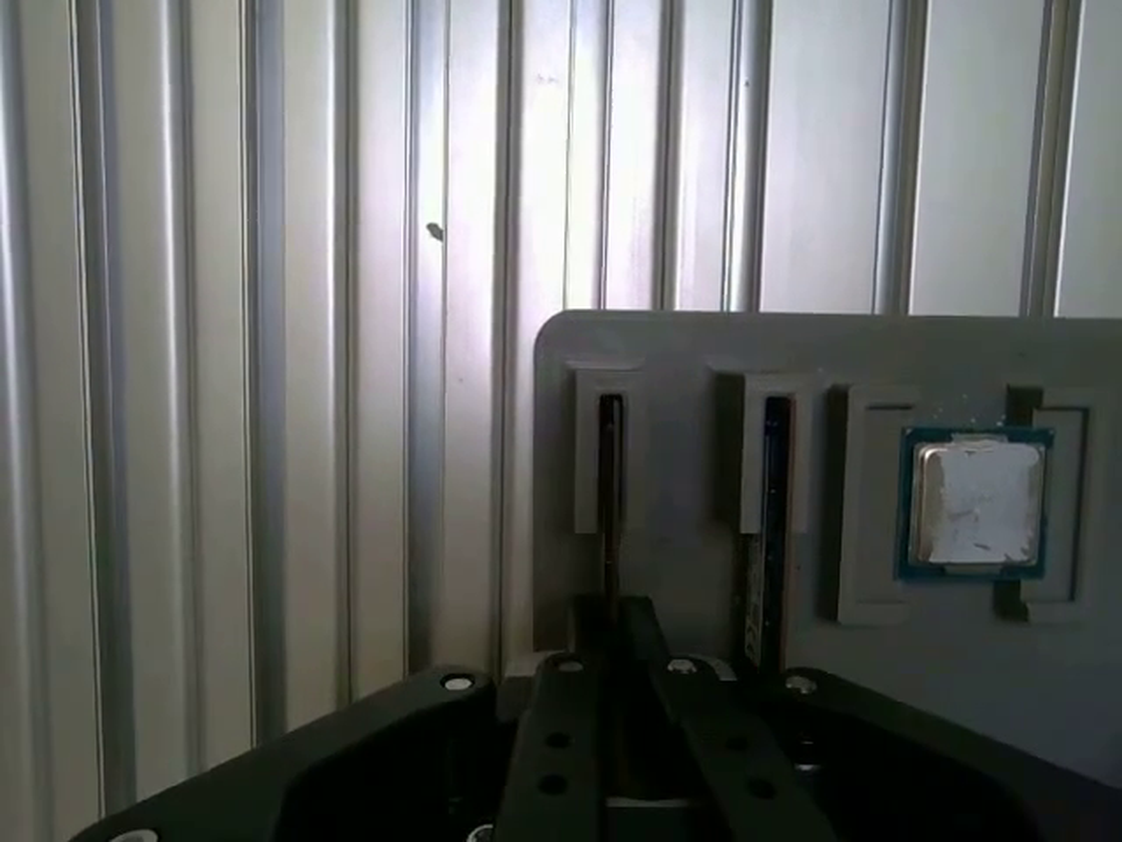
Which side of the square silver processor would you tap to send it toward the middle of the picture, left or right?
right
After a vertical flip of this frame, where would the square silver processor appear: right or left?
right
